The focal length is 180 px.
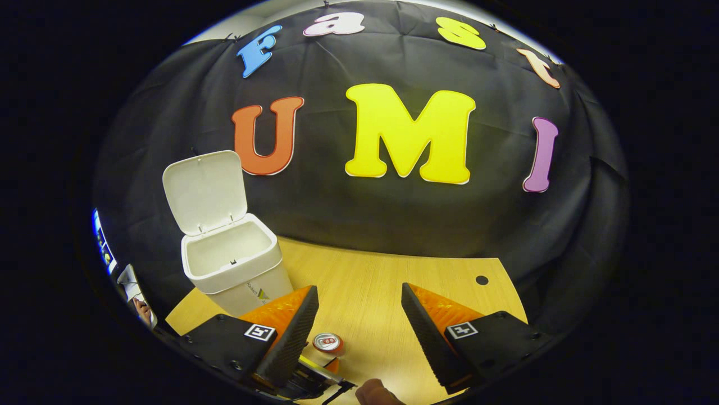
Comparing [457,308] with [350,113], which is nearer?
[457,308]

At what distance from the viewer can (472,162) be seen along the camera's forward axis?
425 mm

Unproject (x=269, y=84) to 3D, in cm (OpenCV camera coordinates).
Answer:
(-33.1, -51.2, 43.7)

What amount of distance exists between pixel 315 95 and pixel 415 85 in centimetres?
29.8

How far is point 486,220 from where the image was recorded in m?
0.497

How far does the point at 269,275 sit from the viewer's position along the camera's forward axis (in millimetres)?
292

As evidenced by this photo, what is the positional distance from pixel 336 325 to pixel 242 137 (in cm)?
79.0

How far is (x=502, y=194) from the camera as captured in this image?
0.439 m

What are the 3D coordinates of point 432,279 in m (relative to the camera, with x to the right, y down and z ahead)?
(0.253, 0.285, 0.550)

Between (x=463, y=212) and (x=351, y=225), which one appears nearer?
(x=463, y=212)

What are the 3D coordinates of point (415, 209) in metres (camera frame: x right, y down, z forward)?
(0.168, 0.005, 0.532)

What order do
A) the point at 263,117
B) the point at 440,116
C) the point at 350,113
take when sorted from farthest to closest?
1. the point at 263,117
2. the point at 350,113
3. the point at 440,116

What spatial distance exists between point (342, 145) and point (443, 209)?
0.371 m

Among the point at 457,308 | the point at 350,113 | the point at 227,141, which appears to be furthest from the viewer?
the point at 227,141

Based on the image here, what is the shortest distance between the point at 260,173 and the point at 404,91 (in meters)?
0.569

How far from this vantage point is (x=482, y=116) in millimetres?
360

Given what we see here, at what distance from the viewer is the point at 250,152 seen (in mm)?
552

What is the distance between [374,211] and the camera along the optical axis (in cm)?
56.4

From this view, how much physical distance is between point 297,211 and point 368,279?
36.6 cm

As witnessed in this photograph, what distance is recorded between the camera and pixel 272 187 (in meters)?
0.596

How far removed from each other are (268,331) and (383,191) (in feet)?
1.617

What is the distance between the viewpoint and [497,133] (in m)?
0.366

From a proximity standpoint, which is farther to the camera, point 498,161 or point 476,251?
point 476,251
